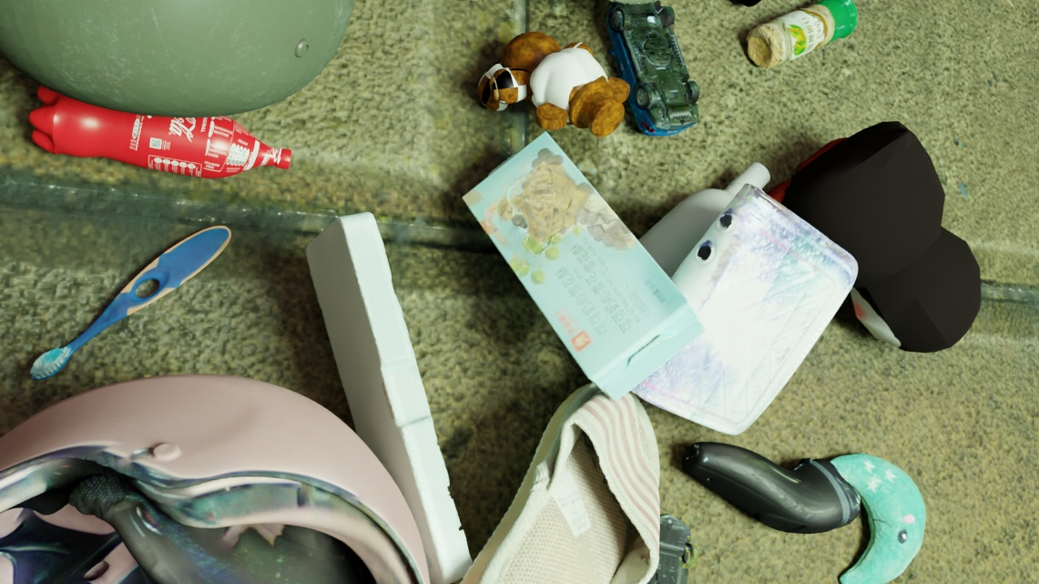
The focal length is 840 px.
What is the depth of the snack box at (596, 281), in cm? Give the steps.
Edge pixels: (502, 163), (661, 366)
Real size ≈ 16.7 cm
Apparent size = √((661 − 502)² + (366 − 163)²) = 258 px
Distance from the camera = focal length × real size ÷ apparent size = 840 × 16.7 ÷ 258 = 54.4 cm
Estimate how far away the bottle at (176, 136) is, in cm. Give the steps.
Edge pixels: (29, 116), (291, 159)
Real size ≈ 16.2 cm
Apparent size = √((291 − 29)² + (159 − 116)²) = 266 px
Distance from the camera = focal length × real size ÷ apparent size = 840 × 16.2 ÷ 266 = 51.2 cm
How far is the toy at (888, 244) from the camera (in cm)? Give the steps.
Edge pixels: (827, 143), (964, 334)
Real size ≈ 18.8 cm
Apparent size = √((964 − 827)² + (334 − 143)²) = 235 px
Distance from the camera = focal length × real size ÷ apparent size = 840 × 18.8 ÷ 235 = 67.2 cm
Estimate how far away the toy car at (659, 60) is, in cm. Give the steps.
Edge pixels: (633, 4), (676, 133)
Real size ≈ 10.9 cm
Apparent size = √((676 − 633)² + (133 − 4)²) = 136 px
Distance from the camera = focal length × real size ÷ apparent size = 840 × 10.9 ÷ 136 = 67.3 cm
